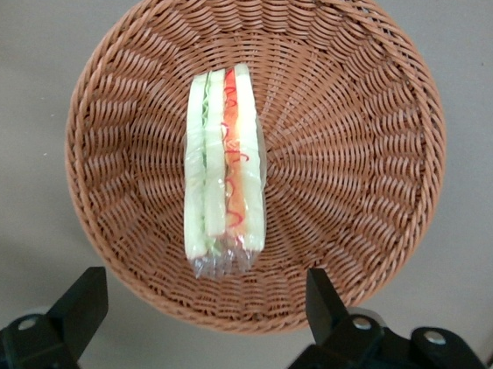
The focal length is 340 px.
In the gripper's frame of reference, is the basket at (348,102) up or down from the jaws' axis, and how much?
That's 8.3 cm up, gripper frame.
Is the basket at (348,102) still farther away than 30 cm along the line the tool tip is pointing?
no
Would the gripper have to move left or right to meet the basket at (348,102)?
Confirmed: right.
